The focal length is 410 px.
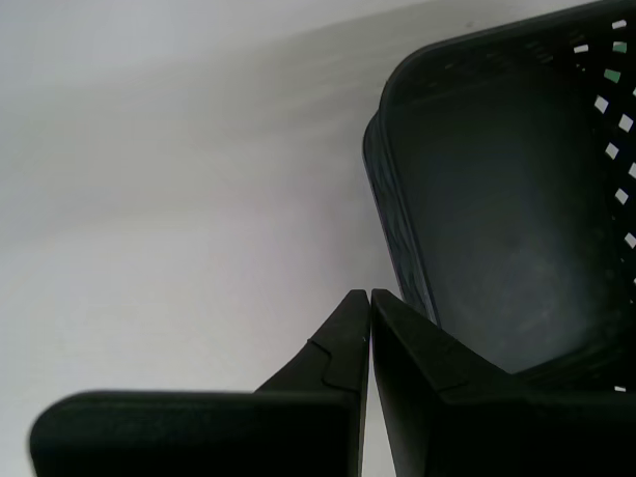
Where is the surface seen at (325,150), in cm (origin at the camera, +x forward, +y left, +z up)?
(20.5, -0.4, 4.4)

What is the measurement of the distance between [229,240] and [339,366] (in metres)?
0.15

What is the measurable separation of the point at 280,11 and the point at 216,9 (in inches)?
1.25

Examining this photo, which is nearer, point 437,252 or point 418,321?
point 418,321

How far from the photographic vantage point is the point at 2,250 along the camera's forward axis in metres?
0.19

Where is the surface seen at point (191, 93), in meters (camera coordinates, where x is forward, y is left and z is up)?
(0.200, 0.063, 0.072)

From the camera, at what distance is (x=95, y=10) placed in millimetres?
196

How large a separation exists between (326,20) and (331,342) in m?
0.18

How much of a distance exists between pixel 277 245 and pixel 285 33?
0.350ft

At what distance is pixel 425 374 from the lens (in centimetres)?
6.2

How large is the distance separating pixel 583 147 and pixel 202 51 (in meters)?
0.21

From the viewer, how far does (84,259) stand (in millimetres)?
197

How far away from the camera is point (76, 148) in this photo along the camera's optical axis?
196mm

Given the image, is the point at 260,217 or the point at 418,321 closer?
the point at 418,321

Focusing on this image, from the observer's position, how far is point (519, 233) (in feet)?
0.72

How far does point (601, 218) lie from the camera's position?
22.2 centimetres

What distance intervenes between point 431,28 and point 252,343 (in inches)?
7.30

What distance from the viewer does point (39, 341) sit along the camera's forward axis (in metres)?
0.20

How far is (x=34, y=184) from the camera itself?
195mm

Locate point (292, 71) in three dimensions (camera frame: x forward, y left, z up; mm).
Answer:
(204, 13, 85)
